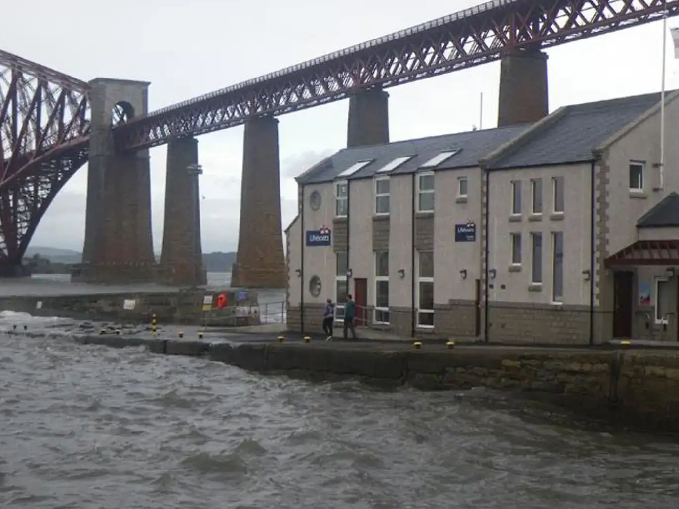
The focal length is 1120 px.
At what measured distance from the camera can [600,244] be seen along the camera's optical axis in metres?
32.8

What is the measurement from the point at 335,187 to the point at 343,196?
75 cm

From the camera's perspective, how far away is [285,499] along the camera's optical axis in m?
18.5

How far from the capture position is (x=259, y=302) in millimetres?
78203

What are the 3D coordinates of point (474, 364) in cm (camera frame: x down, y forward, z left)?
(287, 2893, -351)

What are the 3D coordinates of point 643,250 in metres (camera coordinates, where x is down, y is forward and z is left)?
(-0.13, 32.76, -9.01)

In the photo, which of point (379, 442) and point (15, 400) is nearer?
point (379, 442)

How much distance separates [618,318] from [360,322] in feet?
37.1

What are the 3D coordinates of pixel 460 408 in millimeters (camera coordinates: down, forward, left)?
(3673, 26598, -2905)

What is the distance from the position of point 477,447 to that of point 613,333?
39.6ft

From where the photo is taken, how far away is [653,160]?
113 ft

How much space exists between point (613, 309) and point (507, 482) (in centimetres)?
1469

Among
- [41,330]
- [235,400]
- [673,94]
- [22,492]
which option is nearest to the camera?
[22,492]

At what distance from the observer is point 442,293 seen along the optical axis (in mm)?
38122

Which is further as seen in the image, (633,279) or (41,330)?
(41,330)

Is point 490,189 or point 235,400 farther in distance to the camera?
point 490,189

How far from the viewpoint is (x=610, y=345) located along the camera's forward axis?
30991 mm

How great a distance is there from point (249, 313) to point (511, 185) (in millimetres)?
19797

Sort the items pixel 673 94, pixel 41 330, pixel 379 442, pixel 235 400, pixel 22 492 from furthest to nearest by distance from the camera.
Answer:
pixel 41 330
pixel 673 94
pixel 235 400
pixel 379 442
pixel 22 492

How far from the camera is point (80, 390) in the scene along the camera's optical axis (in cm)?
3142

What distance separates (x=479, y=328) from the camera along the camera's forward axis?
3674 cm

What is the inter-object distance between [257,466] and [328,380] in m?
11.5

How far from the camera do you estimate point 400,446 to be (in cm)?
2273
